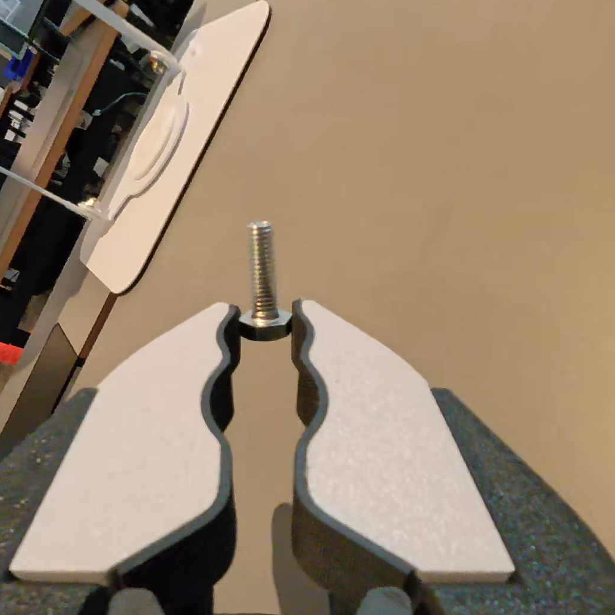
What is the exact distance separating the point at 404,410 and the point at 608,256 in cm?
7.1

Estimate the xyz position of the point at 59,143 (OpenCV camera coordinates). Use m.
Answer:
(-0.730, -0.470, 1.377)

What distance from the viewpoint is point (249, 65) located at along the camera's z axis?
33.1 centimetres

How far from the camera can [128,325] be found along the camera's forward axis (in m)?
0.31

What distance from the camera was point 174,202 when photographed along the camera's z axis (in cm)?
32.4

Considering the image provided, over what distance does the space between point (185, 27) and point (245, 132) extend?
0.25 meters

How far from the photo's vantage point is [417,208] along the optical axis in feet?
0.58

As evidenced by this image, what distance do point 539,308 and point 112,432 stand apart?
10.9 cm

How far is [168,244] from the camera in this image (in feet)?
1.03

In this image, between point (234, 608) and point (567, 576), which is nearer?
point (567, 576)

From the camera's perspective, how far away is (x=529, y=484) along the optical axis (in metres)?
0.08

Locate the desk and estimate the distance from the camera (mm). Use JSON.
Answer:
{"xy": [559, 150], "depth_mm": 148}

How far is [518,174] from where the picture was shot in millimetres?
153

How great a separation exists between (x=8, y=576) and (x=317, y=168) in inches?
7.96

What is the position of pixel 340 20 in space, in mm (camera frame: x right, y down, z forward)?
(14, -147, 268)

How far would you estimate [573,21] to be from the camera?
16.3 centimetres
